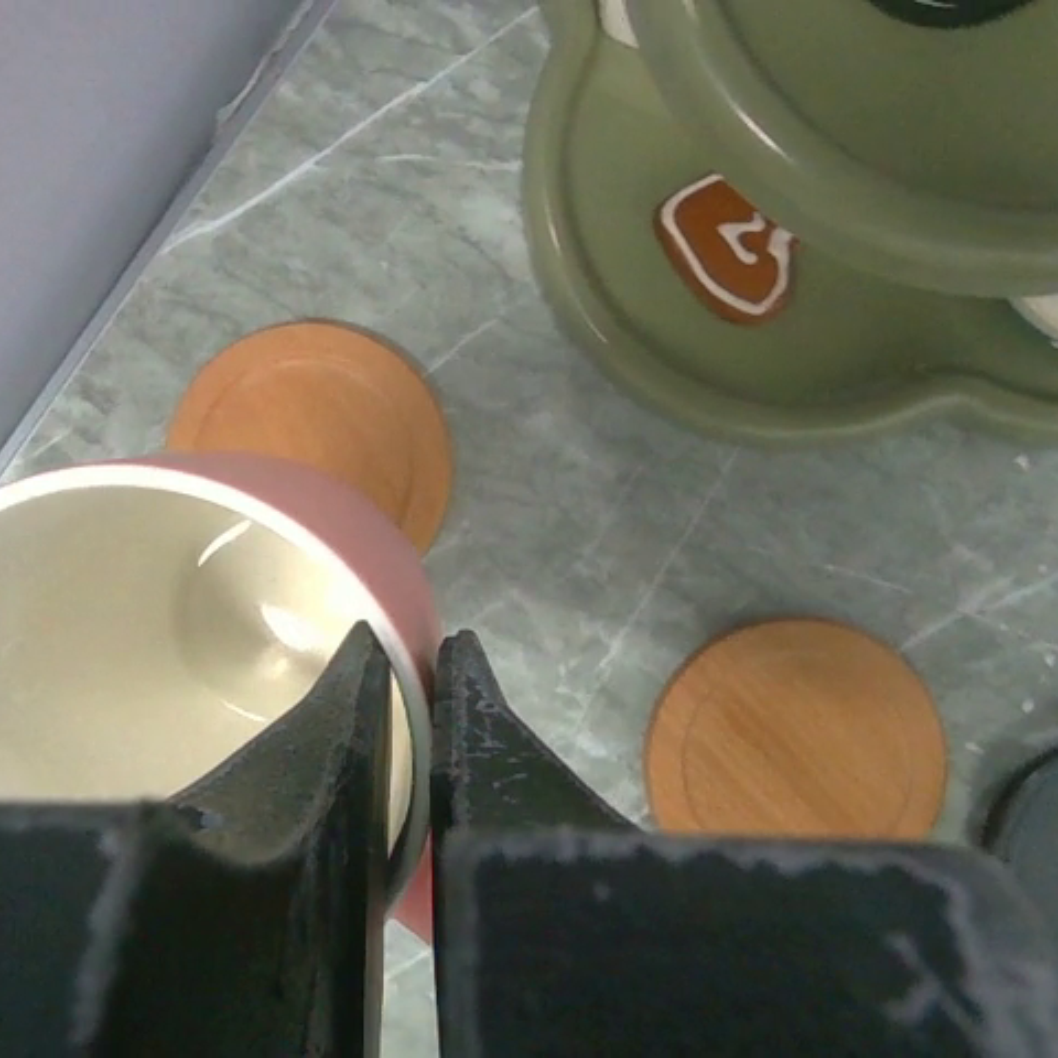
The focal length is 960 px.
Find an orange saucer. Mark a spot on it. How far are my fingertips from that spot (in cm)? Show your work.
Where the fingertips would meet: at (423, 647), depth ≈ 14.9 cm
Orange saucer: at (311, 395), depth ≈ 29.8 cm
Ahead = object depth - fingertip depth = 29.8 - 14.9 = 14.9 cm
Right of the fingertips ≈ -4.1 cm
Down from the fingertips ≈ -6.1 cm
Distance = sqrt(ahead^2 + right^2 + down^2) = sqrt(14.9^2 + (-4.1)^2 + (-6.1)^2) = 16.6 cm
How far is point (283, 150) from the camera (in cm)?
30.4
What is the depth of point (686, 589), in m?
0.295
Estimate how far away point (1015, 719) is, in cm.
28.9
